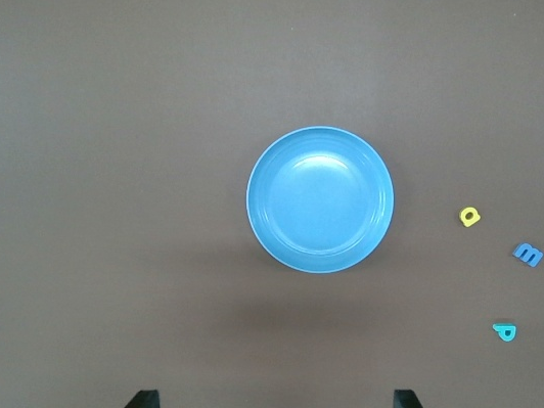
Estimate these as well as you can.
the blue plate measured width - 7.8 in
distance camera to the blue plate - 21.7 in
